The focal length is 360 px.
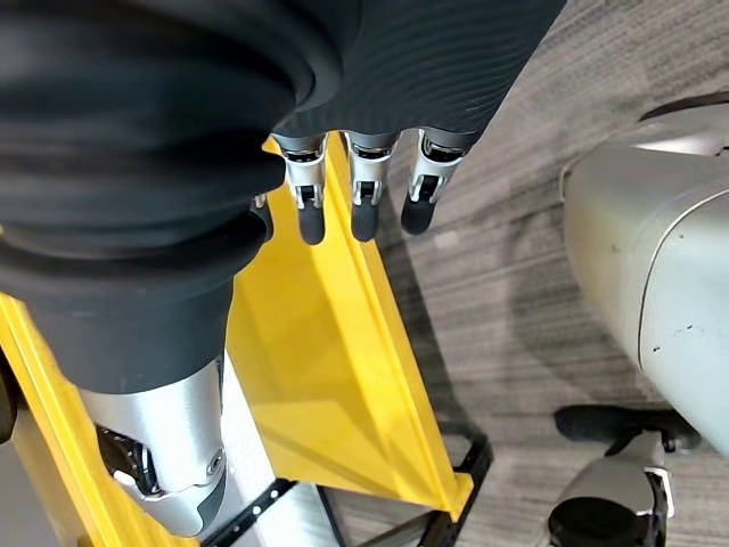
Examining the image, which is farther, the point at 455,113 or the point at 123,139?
the point at 455,113

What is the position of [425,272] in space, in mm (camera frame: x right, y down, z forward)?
(140, -32, 645)

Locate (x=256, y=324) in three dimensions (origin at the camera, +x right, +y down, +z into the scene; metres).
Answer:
(-0.170, 0.063, 0.675)

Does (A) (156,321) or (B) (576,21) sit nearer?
(A) (156,321)

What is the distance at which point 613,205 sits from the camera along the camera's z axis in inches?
7.84

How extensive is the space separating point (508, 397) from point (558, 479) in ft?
0.50

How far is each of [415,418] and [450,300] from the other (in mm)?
228

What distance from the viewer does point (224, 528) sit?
29.18 inches

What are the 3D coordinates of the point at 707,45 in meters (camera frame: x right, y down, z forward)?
(0.400, -0.273, 0.386)

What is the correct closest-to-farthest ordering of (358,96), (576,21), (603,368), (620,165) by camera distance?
(358,96) → (620,165) → (576,21) → (603,368)

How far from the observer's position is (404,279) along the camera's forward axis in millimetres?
673

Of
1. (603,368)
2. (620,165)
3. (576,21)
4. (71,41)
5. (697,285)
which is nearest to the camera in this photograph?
(71,41)

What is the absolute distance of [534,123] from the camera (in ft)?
1.64

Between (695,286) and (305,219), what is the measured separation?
173 mm

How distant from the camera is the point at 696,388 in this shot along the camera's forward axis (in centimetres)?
15.7

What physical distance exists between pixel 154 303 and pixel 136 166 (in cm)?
2.1

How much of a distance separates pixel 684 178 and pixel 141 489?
0.25 meters

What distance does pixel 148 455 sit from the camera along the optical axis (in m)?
0.07

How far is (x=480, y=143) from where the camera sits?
1.774 ft

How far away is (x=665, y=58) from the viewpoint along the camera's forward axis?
0.41 metres

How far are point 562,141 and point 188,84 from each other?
0.57 meters

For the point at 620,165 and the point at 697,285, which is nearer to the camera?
the point at 697,285

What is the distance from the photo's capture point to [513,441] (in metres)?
0.63
